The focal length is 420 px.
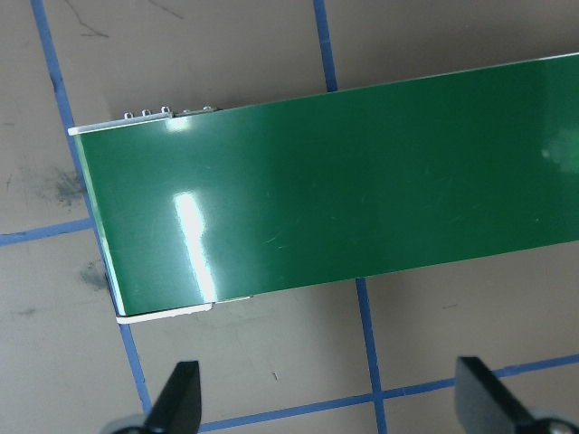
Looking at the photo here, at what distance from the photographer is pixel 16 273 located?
40.3cm

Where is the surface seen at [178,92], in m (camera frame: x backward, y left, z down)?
(-0.377, 0.105, -0.110)

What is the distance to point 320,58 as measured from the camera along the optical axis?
376 millimetres

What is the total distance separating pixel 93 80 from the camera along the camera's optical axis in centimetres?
37.3

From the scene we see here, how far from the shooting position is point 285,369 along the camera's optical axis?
43.2 centimetres

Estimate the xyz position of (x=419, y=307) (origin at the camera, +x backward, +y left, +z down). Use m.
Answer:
(-0.425, -0.126, 0.095)

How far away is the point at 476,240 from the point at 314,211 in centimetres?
13.5

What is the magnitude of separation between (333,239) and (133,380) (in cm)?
26.4

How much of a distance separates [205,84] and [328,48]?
115 mm

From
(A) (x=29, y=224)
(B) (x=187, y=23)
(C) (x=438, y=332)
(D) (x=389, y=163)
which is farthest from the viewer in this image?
(C) (x=438, y=332)

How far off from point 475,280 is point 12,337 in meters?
0.468

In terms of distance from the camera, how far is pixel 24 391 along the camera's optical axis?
16.78 inches

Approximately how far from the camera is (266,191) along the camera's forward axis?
0.329m

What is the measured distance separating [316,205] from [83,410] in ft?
1.089

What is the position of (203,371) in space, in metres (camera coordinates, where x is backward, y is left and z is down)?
(-0.429, 0.094, 0.161)

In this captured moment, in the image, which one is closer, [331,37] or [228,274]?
[228,274]

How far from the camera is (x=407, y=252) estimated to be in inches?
13.42

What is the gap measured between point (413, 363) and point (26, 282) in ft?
1.300

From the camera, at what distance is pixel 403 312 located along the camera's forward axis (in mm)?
425

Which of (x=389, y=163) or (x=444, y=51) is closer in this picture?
(x=389, y=163)

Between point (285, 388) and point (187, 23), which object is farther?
point (285, 388)

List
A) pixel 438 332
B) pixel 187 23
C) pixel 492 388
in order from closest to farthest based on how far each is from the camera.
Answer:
1. pixel 492 388
2. pixel 187 23
3. pixel 438 332

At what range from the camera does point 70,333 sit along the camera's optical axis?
0.416 m
